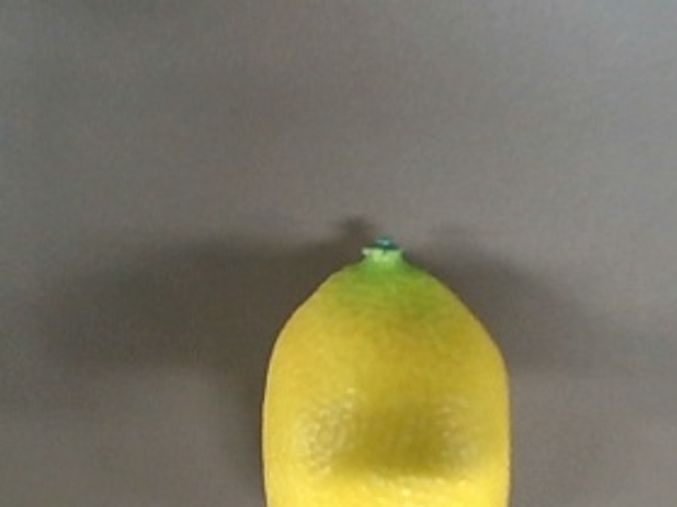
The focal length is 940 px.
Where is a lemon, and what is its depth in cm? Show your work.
Position in the image: (387, 433)
Edges: (263, 426), (510, 426)
Size in the image = 510 - 263 = 247 px
Actual size ≈ 5.6 cm
Depth = focal length · actual size / size in the image = 940 · 5.6 / 247 = 21.3 cm
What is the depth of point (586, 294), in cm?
24.6
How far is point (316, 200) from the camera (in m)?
0.240
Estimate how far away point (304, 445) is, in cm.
20.5
